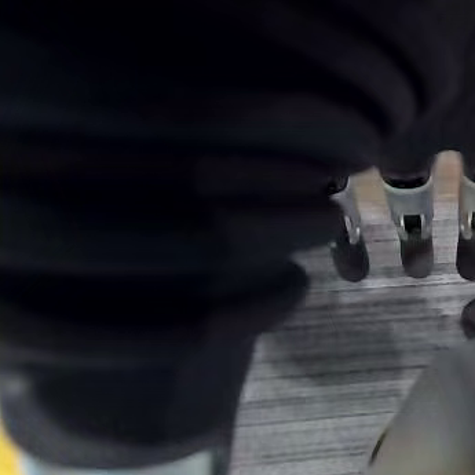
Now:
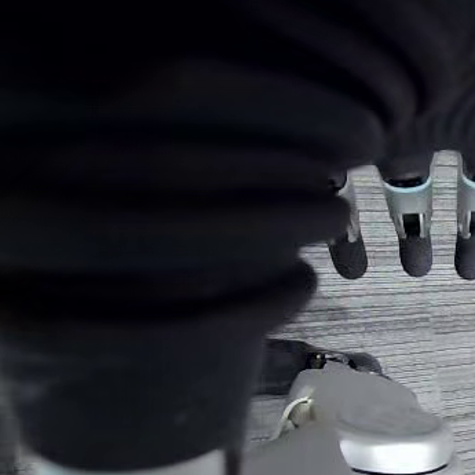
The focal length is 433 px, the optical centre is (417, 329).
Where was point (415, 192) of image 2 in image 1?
on the gripper
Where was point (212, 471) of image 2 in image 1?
on the gripper
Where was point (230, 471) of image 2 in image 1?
on the gripper
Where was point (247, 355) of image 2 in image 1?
on the gripper
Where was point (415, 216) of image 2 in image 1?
on the gripper
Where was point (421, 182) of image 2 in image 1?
on the gripper
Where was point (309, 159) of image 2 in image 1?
on the gripper
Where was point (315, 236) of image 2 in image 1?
on the gripper
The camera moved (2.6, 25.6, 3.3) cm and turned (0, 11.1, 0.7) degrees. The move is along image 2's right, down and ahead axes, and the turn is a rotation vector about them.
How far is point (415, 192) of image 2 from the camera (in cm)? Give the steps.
Match in image 1: it moves with the camera, so can't triangulate
Depth ≈ 14.4 cm
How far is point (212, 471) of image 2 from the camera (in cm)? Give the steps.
Match in image 1: it moves with the camera, so can't triangulate
Depth ≈ 6.8 cm
